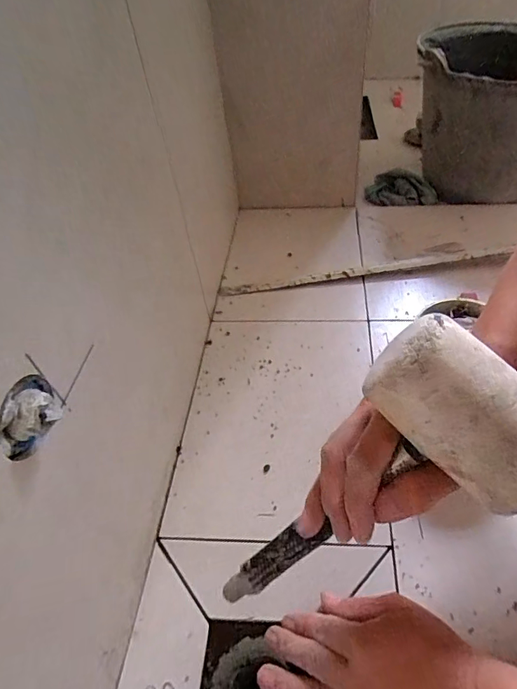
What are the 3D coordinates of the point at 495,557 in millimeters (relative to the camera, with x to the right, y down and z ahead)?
(220, 194, 397)

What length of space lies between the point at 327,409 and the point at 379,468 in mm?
247

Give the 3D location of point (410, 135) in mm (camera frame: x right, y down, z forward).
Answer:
(375, -516, 957)

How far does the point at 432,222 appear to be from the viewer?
720mm

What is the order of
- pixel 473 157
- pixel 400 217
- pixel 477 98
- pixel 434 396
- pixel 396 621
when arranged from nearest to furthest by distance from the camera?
pixel 434 396, pixel 396 621, pixel 477 98, pixel 473 157, pixel 400 217

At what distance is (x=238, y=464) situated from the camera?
0.485m

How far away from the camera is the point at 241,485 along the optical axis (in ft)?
1.541

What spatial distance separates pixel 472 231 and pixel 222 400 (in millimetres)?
506

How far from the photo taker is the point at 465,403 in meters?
0.207

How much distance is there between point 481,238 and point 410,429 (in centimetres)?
56.1

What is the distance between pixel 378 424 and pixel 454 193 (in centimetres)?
63.4

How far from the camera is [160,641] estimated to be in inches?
15.72

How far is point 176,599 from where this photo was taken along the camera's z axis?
1.369 ft

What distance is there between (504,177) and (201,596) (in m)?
0.756

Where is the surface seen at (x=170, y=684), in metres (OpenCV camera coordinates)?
(-0.068, 0.270, 0.380)

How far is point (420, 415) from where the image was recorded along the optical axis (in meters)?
0.217

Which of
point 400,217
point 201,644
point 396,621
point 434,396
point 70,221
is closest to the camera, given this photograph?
point 434,396

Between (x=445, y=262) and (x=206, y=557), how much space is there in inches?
20.15

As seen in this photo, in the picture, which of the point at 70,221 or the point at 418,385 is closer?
the point at 418,385

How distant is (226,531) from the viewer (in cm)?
44.4

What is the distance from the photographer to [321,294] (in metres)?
0.634

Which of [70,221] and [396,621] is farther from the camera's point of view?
[70,221]

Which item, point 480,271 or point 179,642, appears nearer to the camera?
point 179,642
